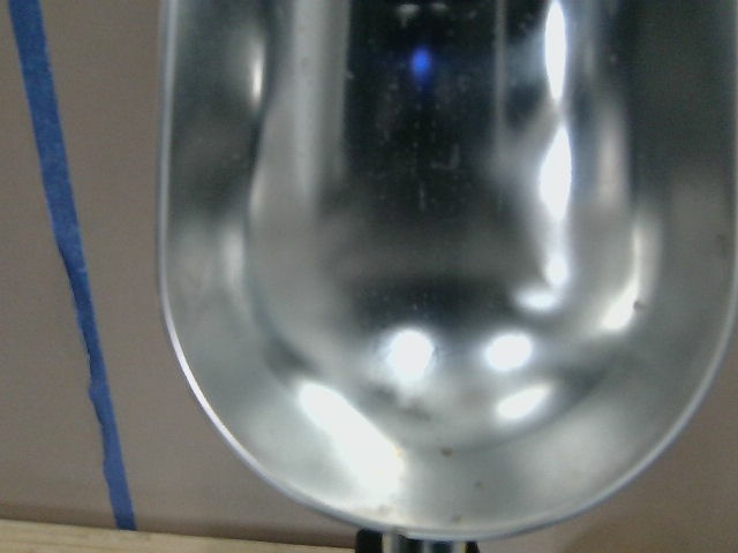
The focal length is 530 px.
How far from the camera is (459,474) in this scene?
14.0 cm

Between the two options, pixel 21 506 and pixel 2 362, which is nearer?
pixel 2 362

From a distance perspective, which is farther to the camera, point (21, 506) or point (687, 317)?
point (21, 506)

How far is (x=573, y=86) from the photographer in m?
0.144

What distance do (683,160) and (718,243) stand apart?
26mm

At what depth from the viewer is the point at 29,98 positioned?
0.539 feet

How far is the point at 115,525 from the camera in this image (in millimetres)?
251

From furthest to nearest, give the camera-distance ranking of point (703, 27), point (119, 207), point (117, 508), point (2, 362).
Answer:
point (117, 508) > point (2, 362) > point (119, 207) > point (703, 27)

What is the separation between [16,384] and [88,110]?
12.1 centimetres

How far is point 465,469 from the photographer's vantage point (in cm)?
14.1

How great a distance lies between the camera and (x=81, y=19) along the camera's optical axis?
0.154 m

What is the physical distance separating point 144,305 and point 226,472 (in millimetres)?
86

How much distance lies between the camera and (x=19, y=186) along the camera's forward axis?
17.7 centimetres

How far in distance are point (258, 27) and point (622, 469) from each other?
0.494ft

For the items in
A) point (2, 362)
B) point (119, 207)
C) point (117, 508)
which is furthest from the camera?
point (117, 508)

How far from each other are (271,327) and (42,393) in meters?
0.125

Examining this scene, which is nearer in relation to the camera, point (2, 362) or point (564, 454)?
point (564, 454)

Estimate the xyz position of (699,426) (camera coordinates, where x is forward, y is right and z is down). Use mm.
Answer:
(210, 130, 60)

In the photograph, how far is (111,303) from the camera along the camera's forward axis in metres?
0.196

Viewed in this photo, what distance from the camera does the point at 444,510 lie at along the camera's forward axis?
13.1 cm

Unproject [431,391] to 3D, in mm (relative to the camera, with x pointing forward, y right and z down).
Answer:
(155, 18, 34)

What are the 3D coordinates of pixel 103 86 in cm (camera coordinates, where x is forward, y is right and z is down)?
(16.2, -8.1, -5.7)

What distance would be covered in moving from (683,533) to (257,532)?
0.633ft
